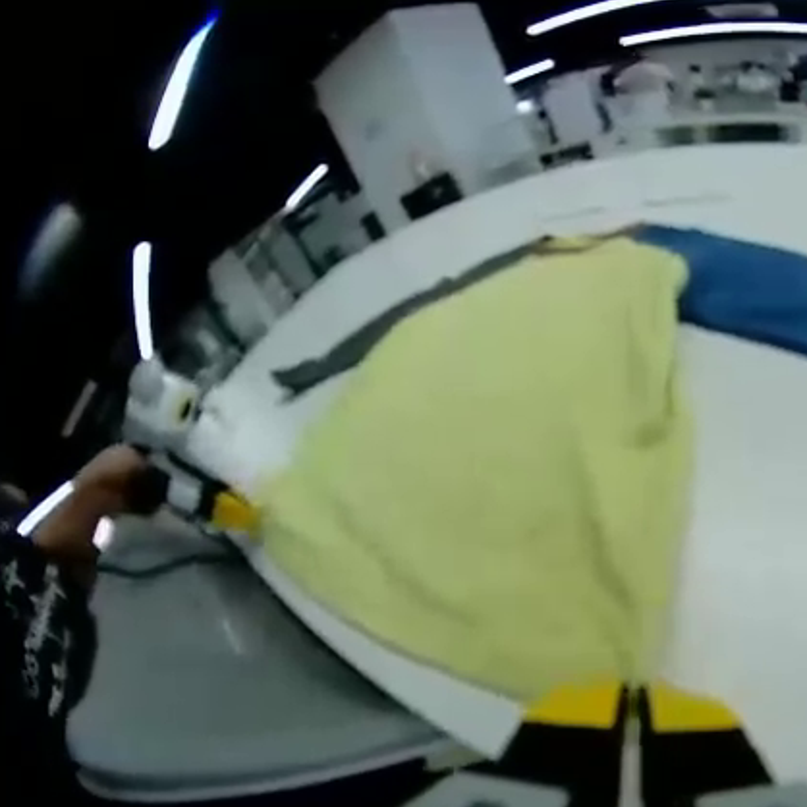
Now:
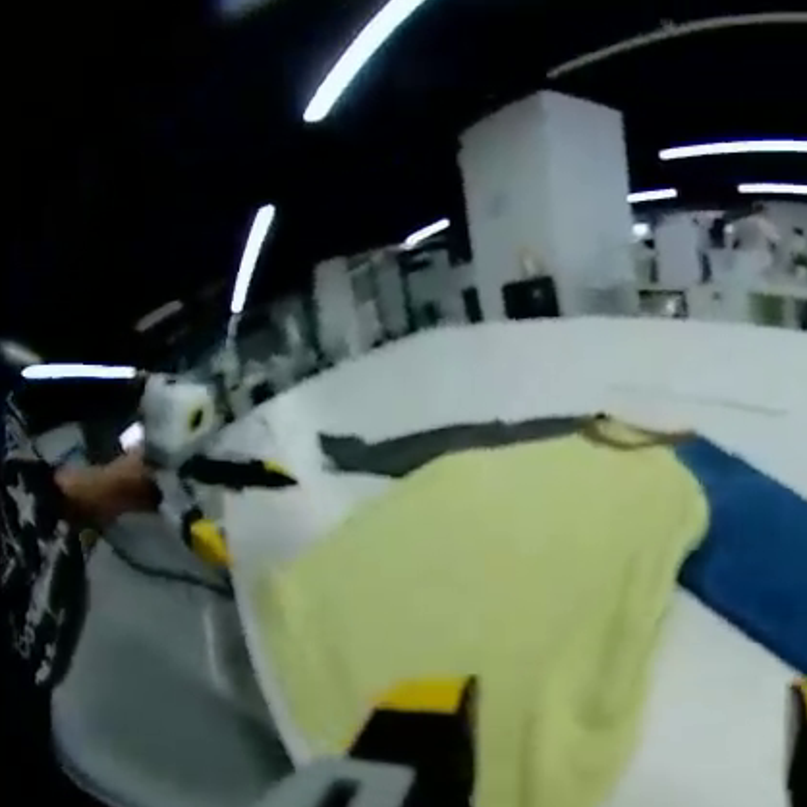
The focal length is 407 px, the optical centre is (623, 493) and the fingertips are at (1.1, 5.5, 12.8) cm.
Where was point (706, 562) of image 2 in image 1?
[698, 298]
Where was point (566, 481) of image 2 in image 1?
[533, 292]
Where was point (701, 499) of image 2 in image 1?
[674, 259]
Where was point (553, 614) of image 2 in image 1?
[565, 381]
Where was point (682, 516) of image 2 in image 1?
[661, 275]
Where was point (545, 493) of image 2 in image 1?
[516, 304]
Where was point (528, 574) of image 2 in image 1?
[525, 364]
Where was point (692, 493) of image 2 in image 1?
[663, 258]
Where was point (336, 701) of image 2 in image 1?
[365, 564]
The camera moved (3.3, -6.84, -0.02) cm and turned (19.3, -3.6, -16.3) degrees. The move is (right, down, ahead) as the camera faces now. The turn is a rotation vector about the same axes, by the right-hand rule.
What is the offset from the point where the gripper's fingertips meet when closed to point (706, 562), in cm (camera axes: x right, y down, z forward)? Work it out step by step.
In image 1: (698, 298)
Lens distortion: too large to triangulate
Depth ~ 27.2 cm
Right of the camera ~ 5.7 cm
Down from the camera ~ 4.7 cm
Offset = (right, down, depth) - fingertips = (5.7, 4.7, 27.2) - (1.1, 5.5, 12.8) = (4.6, -0.8, 14.4) cm
Between the fingers? no
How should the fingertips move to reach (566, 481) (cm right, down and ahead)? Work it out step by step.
In image 1: (533, 292)
Lens distortion: too large to triangulate
Depth ~ 37.5 cm
Right of the camera = (x - centre x) * depth / focal length = (566 - 623) * 37.5 / 407 = -5.3 cm
Down from the camera = (y - centre y) * depth / focal length = (481 - 493) * 37.5 / 407 = -1.1 cm
Offset = (right, down, depth) - fingertips = (-5.3, -1.1, 37.5) - (1.1, 5.5, 12.8) = (-6.4, -6.6, 24.7) cm
Between the fingers? no
